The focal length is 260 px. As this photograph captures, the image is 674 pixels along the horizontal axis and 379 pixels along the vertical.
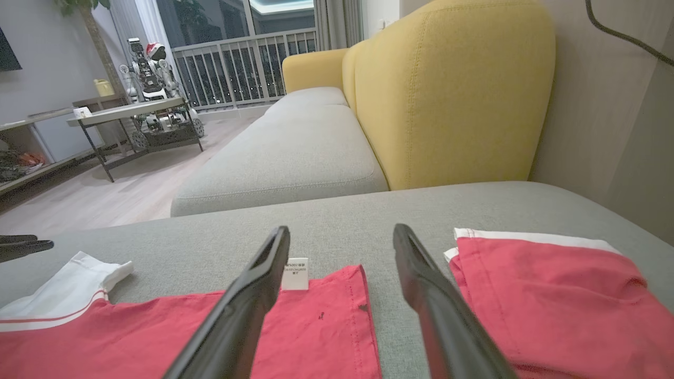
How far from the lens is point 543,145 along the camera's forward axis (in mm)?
540

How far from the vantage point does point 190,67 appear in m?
3.352

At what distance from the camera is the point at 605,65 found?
0.396 meters

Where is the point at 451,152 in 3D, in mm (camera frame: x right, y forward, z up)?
(239, 541, 74)

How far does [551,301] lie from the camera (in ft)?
0.614

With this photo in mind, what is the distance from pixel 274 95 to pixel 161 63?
140.5 centimetres

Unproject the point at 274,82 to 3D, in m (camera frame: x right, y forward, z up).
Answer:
(-0.827, 3.491, 1.420)

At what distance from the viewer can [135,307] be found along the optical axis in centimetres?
25.8

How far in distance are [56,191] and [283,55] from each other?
268.9 centimetres

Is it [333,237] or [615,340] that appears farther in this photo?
[333,237]

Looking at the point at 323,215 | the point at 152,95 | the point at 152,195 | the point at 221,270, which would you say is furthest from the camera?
the point at 152,95

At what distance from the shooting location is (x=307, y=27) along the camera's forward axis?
322.3 centimetres

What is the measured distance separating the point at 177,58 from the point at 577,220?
13.687 feet

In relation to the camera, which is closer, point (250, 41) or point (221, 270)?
point (221, 270)

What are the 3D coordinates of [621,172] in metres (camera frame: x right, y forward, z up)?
(0.454, 0.397, 0.025)

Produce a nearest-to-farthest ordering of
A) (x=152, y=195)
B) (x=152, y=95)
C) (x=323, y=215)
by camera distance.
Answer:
(x=323, y=215), (x=152, y=195), (x=152, y=95)

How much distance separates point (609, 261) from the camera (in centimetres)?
21.8

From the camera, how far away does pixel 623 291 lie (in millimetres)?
200

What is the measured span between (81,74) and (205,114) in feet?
4.090

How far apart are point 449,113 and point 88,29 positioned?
3.700 metres

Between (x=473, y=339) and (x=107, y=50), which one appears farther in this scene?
(x=107, y=50)

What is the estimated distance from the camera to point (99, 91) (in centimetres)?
243.1

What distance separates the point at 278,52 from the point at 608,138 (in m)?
3.572
